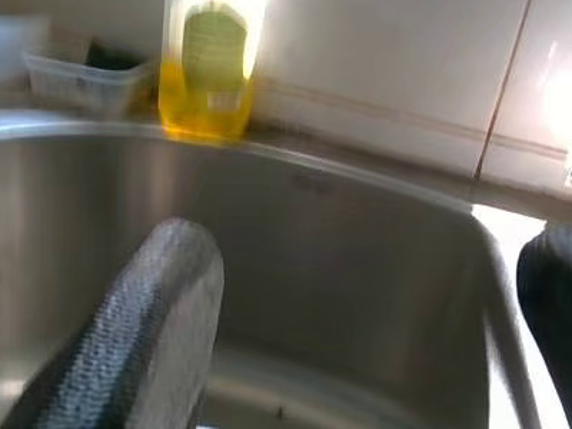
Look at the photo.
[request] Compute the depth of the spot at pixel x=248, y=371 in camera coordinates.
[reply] around 46.3 cm
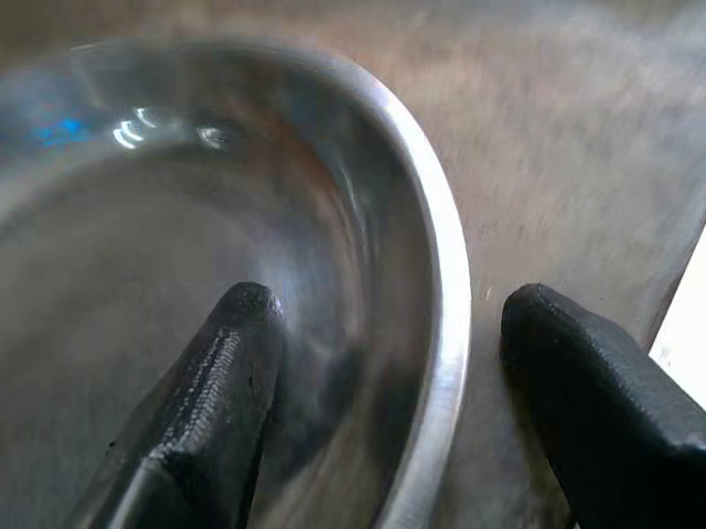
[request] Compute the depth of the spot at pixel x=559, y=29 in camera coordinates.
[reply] around 17.3 cm
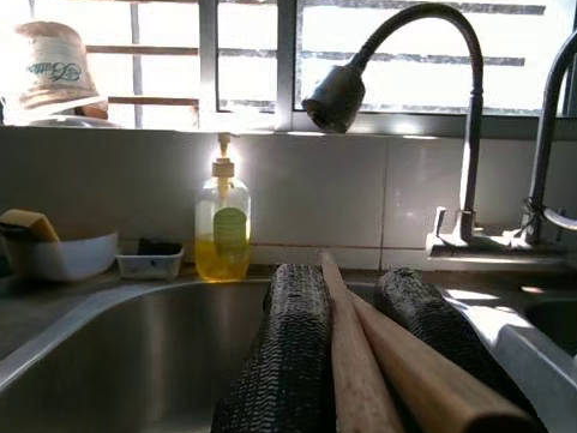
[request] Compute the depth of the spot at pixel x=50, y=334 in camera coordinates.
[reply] around 45.2 cm
